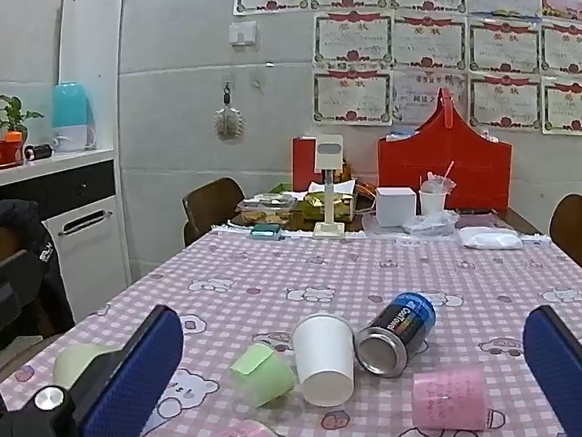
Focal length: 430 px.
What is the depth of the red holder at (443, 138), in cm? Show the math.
Real size ≈ 41.1 cm
Edges: (378, 144), (510, 151)
Size in the image = √((510 - 378)² + (151 - 144)²) = 132 px
Depth = focal length × real size / size in the image = 430 × 41.1 / 132 = 133.9 cm
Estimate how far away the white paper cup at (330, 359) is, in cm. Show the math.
Real size ≈ 5.9 cm
Edges: (295, 361), (353, 359)
Size in the image = √((353 - 295)² + (361 - 359)²) = 58 px
Depth = focal length × real size / size in the image = 430 × 5.9 / 58 = 43.7 cm
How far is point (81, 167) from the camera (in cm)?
136.5
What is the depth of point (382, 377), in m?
0.453
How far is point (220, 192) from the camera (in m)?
1.260
